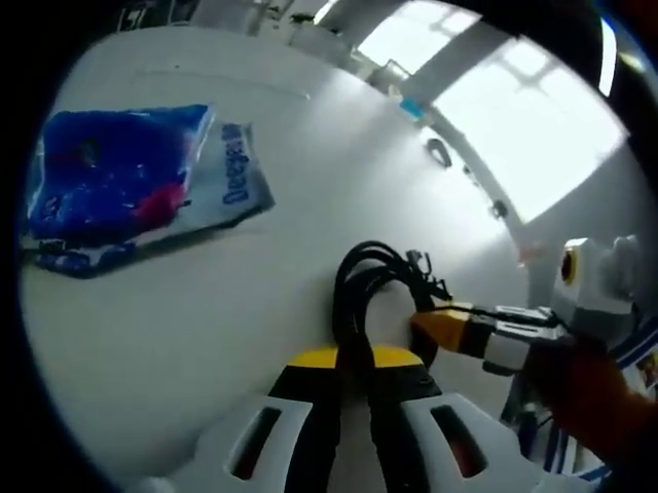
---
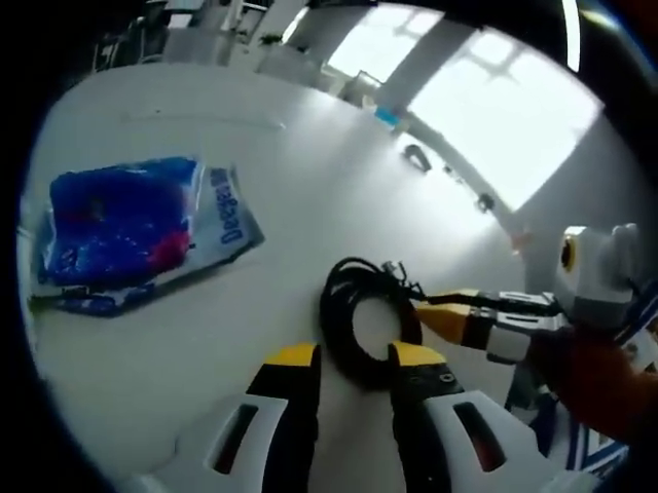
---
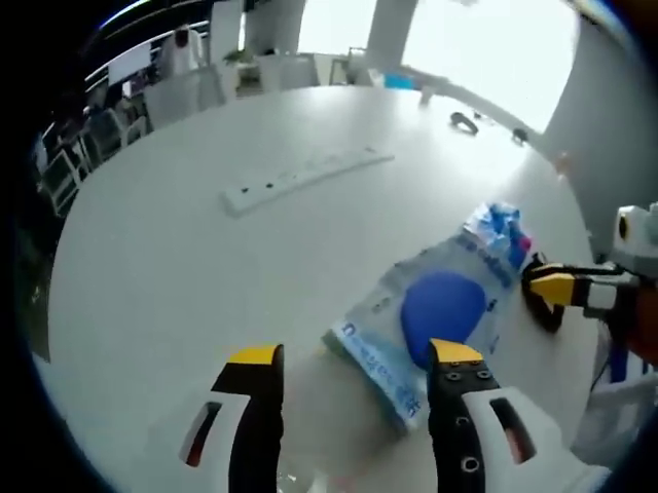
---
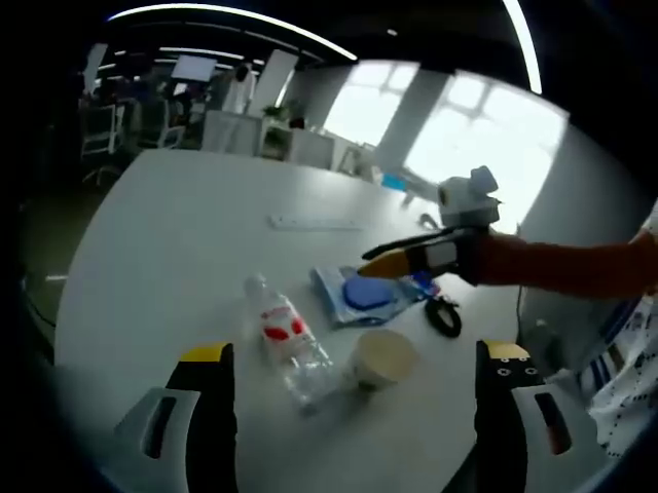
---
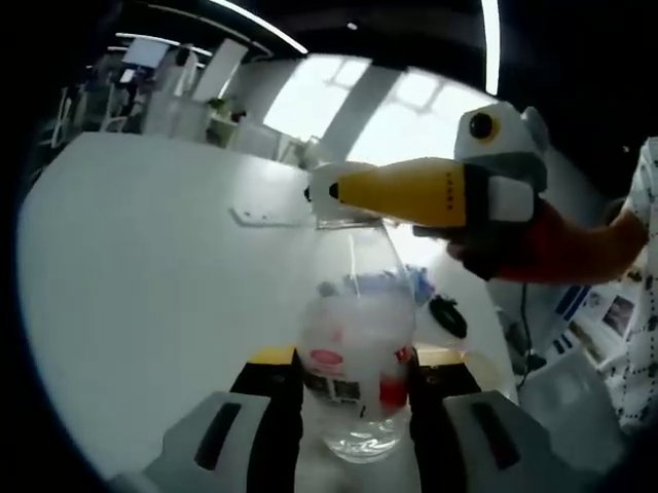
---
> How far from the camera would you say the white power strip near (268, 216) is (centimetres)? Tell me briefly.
40.1 centimetres, roughly.
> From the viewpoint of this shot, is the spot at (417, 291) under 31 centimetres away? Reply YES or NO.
NO.
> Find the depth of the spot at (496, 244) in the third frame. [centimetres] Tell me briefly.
Around 22.4 centimetres.
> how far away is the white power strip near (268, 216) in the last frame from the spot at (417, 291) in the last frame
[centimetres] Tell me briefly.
approx 33.5 centimetres
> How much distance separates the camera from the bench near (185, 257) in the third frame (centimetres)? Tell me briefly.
It's about 18.6 centimetres away.
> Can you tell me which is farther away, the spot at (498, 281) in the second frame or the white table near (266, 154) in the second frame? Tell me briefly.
The spot at (498, 281) in the second frame, by depth.
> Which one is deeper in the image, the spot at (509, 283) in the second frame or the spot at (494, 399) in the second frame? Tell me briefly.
Farther: the spot at (509, 283) in the second frame
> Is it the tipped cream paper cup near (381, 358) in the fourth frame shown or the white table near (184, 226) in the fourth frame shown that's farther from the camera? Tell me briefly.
The white table.
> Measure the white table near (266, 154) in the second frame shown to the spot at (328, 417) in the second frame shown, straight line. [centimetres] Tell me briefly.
roughly 29.6 centimetres
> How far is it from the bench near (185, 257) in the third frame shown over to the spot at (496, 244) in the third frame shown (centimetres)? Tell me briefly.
35.8 centimetres or so.
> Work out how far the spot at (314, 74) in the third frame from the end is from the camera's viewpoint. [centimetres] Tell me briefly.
Looks like 108.9 centimetres.
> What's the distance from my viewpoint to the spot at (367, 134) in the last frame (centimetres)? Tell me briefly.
Its depth is about 263.2 centimetres.
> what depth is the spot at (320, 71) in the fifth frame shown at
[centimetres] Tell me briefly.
Looks like 285.5 centimetres.
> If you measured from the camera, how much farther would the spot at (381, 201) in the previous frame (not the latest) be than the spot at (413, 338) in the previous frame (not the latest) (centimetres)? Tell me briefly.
My estimate is 71.8 centimetres.
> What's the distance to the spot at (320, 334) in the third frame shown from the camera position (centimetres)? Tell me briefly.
16.8 centimetres, roughly.
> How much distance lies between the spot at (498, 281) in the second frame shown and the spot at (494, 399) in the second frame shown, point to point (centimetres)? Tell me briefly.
roughly 35.0 centimetres
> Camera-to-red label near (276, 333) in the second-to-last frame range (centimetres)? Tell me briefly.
The depth is 20.7 centimetres.
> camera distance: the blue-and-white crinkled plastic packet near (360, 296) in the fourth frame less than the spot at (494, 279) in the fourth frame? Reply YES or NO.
NO.
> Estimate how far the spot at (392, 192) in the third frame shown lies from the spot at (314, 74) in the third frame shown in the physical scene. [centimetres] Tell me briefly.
Roughly 139.4 centimetres.
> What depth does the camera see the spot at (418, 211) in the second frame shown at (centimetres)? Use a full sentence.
The camera is 41.9 centimetres from the spot at (418, 211) in the second frame shown.
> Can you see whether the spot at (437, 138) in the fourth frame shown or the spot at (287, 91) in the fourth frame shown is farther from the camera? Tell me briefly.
The spot at (287, 91) in the fourth frame shown.
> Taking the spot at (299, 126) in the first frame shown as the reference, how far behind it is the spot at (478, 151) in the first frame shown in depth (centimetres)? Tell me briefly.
Approximately 152.7 centimetres.
